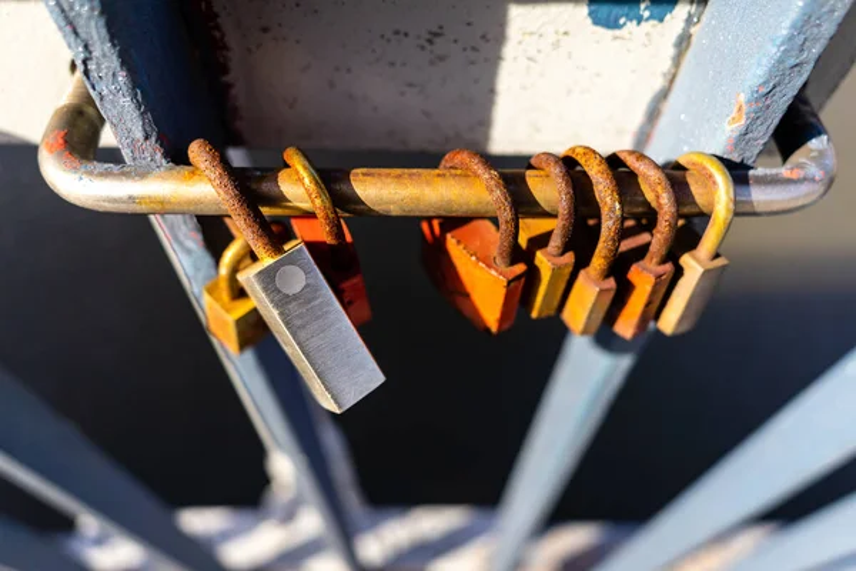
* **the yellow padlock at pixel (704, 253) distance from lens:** 19.7 cm
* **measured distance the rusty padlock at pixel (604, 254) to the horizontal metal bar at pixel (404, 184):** 5.7 cm
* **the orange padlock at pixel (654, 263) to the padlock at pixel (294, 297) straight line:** 9.7 cm
